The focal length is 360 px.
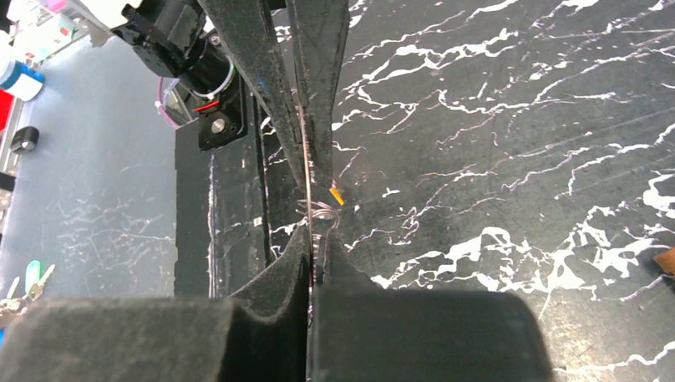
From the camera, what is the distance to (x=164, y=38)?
0.368 m

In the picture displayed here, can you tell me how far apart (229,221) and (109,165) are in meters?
0.264

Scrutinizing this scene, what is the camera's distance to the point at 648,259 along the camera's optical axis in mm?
242

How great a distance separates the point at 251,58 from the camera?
0.348 ft

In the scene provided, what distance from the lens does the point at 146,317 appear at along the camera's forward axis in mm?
32

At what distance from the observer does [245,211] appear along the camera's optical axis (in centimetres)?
39.9

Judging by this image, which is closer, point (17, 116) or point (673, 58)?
point (673, 58)

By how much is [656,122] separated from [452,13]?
209 mm

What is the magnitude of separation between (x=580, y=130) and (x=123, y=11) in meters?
0.419

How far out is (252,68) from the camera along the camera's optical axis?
0.108 meters

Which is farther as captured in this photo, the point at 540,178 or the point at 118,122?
the point at 118,122

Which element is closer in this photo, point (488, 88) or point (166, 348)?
point (166, 348)

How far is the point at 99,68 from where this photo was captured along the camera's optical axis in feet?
2.139

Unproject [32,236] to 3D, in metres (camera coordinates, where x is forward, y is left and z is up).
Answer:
(0.555, 0.472, -0.071)

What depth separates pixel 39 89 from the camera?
28.39 inches

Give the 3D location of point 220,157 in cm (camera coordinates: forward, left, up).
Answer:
(44.5, 14.4, 4.1)

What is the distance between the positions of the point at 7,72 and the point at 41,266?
1.376ft
